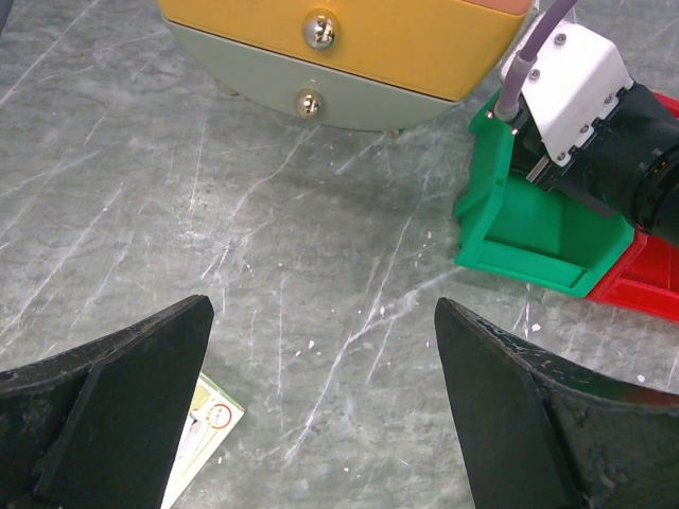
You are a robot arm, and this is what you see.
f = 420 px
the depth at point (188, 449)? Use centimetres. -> Point (188, 449) sits about 28.5 centimetres away.
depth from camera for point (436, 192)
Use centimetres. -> 39.1 centimetres from the camera.
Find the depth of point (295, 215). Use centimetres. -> Close to 36.7 centimetres.
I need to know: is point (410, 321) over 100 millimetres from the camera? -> yes
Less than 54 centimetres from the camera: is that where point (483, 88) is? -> yes
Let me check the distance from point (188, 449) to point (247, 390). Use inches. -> About 2.4 inches, straight-line.
